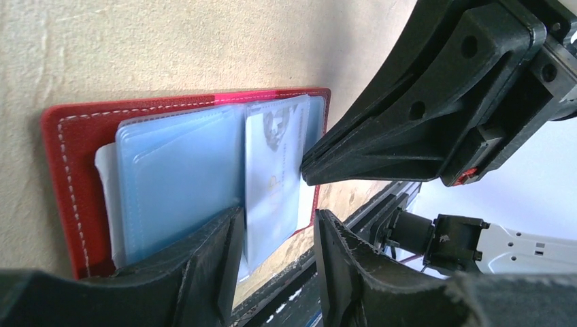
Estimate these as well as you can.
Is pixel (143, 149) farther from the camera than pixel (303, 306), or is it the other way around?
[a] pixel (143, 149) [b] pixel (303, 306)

b

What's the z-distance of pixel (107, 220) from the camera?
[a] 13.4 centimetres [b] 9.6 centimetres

b

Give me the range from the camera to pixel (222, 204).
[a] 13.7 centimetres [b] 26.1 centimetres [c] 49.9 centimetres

a

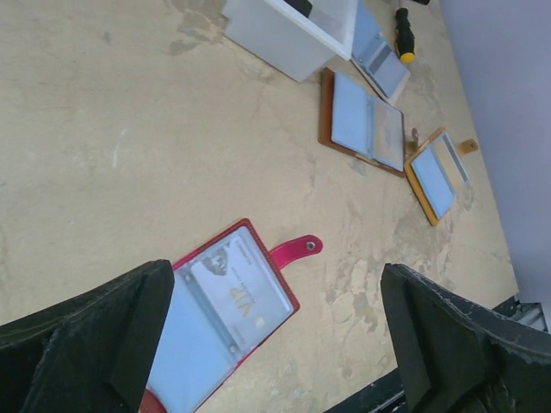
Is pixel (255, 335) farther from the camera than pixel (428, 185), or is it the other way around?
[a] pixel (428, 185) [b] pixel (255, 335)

a

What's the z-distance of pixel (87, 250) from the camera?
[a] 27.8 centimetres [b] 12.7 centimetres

a

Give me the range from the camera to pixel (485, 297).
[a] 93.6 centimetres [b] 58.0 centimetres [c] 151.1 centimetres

b

